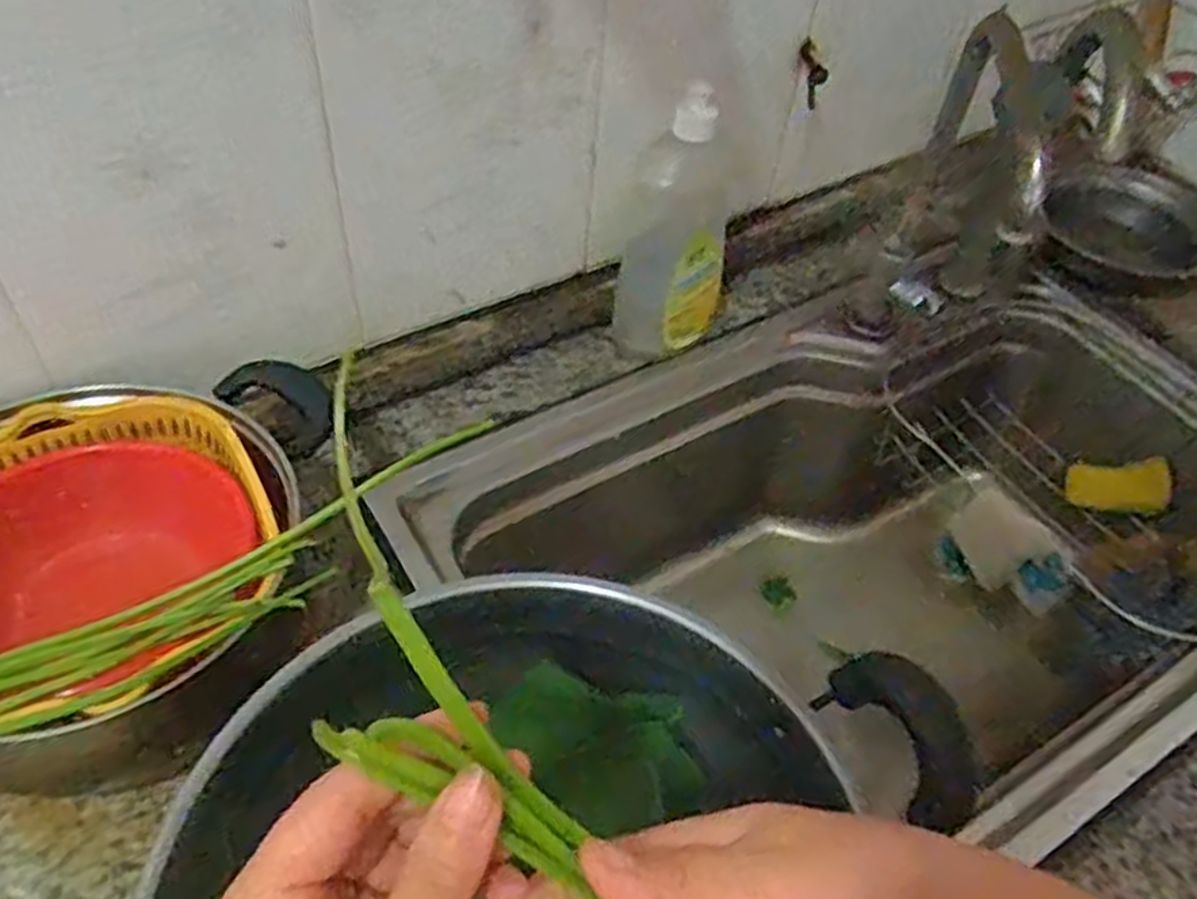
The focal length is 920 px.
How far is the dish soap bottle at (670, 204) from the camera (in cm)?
72.6
